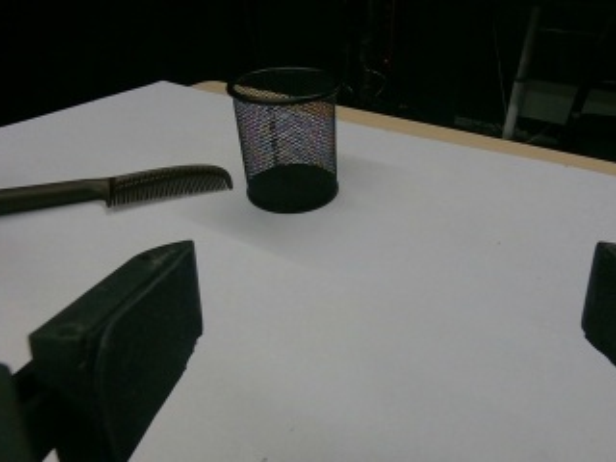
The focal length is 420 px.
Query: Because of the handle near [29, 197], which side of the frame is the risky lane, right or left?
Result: Left
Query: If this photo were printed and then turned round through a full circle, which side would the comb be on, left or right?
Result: Left
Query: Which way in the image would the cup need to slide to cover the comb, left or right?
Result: Left
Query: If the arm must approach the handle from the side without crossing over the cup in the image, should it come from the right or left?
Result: Left
